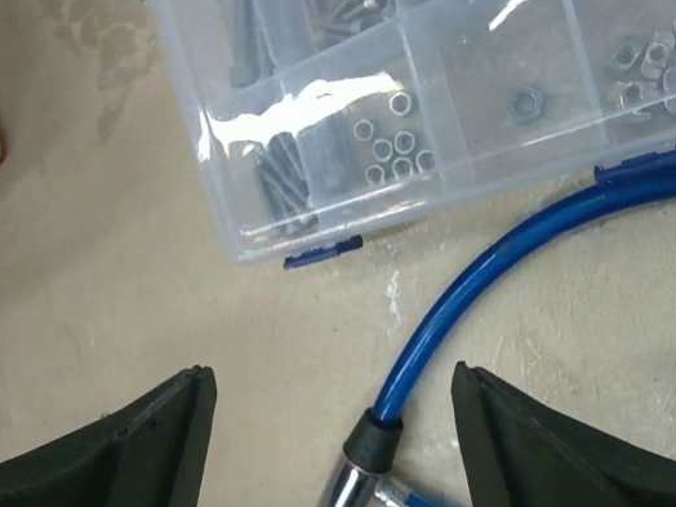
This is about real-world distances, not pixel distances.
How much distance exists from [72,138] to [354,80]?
204 mm

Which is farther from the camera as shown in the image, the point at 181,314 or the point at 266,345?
the point at 181,314

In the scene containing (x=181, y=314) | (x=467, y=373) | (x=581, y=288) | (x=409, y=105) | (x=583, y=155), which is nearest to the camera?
(x=467, y=373)

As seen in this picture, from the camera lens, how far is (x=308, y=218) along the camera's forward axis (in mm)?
220

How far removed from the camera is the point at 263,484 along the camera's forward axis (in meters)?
0.304

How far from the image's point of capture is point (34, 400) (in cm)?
38.5

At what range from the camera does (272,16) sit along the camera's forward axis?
0.706 feet

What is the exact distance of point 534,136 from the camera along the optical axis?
179 mm

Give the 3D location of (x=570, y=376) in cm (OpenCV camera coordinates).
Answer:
(9.4, 5.0, 22.4)

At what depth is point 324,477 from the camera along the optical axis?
0.936ft

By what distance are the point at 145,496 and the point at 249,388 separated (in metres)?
0.208

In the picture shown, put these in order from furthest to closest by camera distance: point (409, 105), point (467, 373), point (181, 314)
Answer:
point (181, 314) > point (409, 105) > point (467, 373)

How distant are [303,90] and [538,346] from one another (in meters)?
0.138

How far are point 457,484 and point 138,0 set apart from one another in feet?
0.942

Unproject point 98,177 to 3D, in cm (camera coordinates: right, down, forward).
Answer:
(-13.8, -4.4, 32.4)

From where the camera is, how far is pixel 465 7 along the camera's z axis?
18.3 cm

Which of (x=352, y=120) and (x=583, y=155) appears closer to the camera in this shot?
(x=583, y=155)

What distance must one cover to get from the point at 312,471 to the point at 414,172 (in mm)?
173

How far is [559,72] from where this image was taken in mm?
174

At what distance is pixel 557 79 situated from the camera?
6.85 inches

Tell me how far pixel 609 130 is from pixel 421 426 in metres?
0.153

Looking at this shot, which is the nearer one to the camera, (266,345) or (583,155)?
(583,155)

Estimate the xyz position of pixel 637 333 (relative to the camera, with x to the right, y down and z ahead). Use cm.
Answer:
(11.4, 3.1, 21.0)
